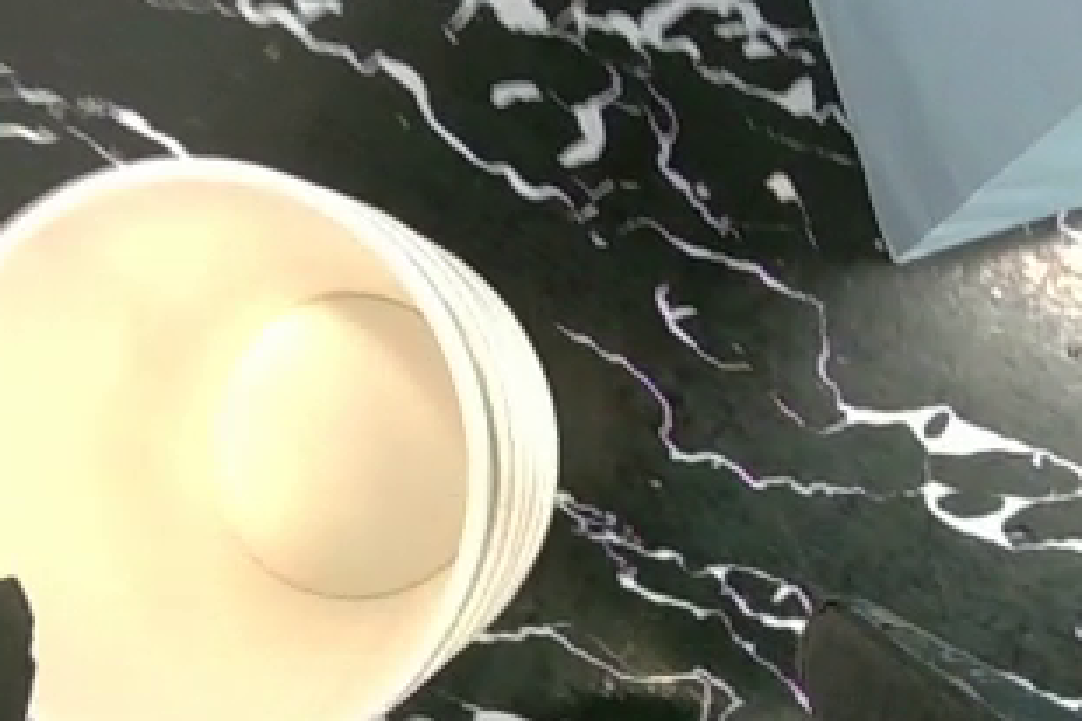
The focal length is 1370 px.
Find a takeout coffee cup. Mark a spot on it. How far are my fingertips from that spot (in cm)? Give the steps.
Where the fingertips would meet: pixel (418, 631), depth ≈ 14.9 cm
Takeout coffee cup: pixel (225, 407), depth ≈ 27.7 cm
Ahead = object depth − fingertip depth = 27.7 − 14.9 = 12.8 cm
Right of the fingertips ≈ -4.0 cm
Down from the fingertips ≈ -2.9 cm
Distance = √(ahead² + right² + down²) = √(12.8² + (-4.0)² + (-2.9)²) = 13.7 cm
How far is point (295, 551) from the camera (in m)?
0.28
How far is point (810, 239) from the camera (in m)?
0.32
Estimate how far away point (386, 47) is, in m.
0.34
